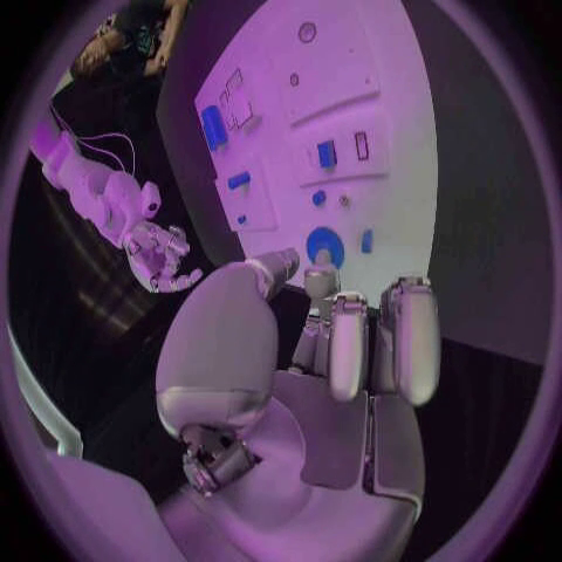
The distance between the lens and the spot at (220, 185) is 30.2 cm.
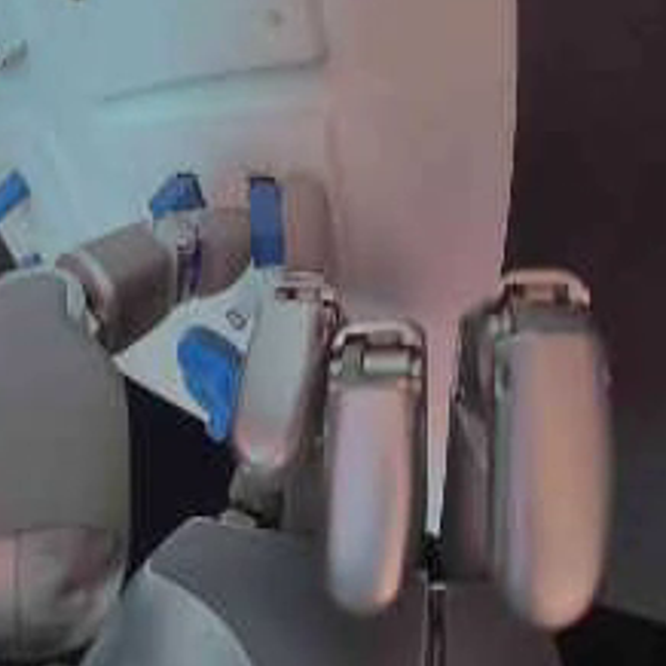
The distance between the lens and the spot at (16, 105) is 17.5 cm.
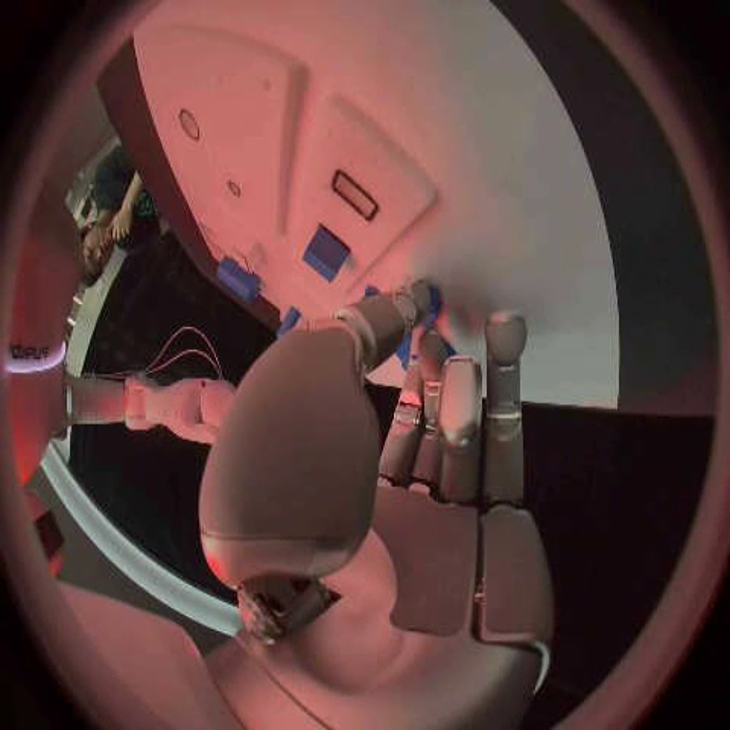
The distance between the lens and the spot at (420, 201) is 7.1 cm.
